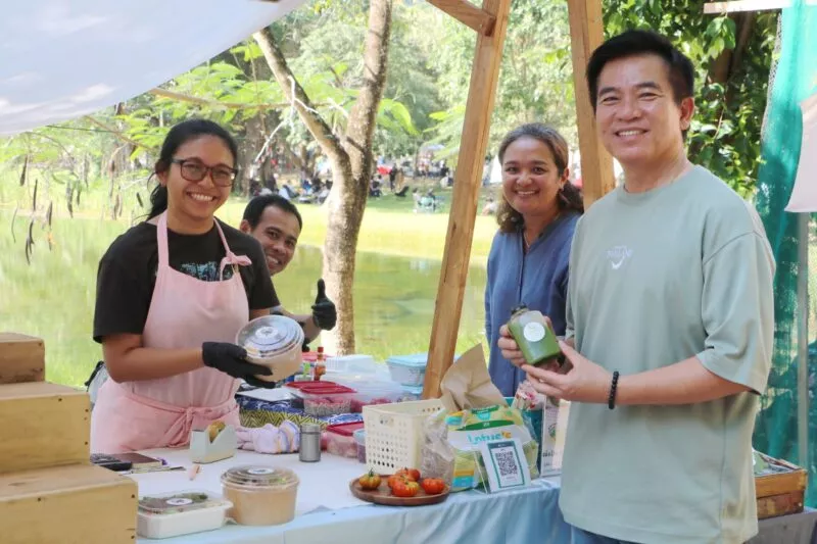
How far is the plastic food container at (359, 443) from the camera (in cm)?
259.4
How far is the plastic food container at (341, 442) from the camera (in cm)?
267.8
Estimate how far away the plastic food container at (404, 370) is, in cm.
400.8
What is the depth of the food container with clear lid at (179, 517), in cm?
196.2
